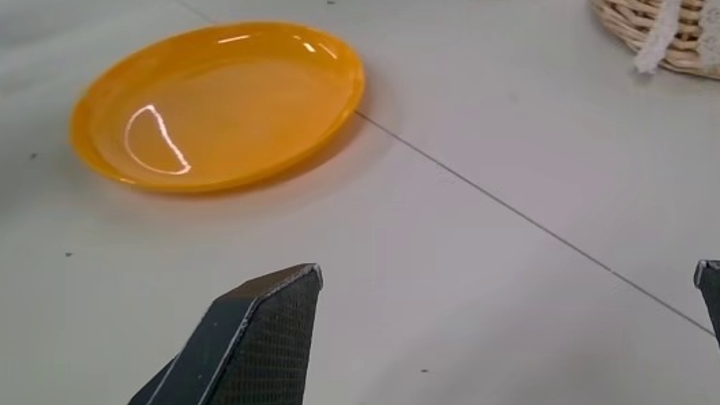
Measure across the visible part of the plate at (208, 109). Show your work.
True size ≈ 19.2 cm
Endpoints: (71, 129), (363, 87)
Apparent size = √((363 − 71)² + (129 − 87)²) = 295 px
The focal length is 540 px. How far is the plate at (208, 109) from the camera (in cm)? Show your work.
Depth = focal length × true size / apparent size = 540 × 19.2 / 295 = 35.1 cm
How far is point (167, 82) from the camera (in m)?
0.412
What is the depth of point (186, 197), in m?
0.333
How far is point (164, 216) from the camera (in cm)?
32.2
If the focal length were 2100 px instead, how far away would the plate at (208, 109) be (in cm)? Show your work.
Depth = focal length × true size / apparent size = 2100 × 19.2 / 295 = 136.7 cm
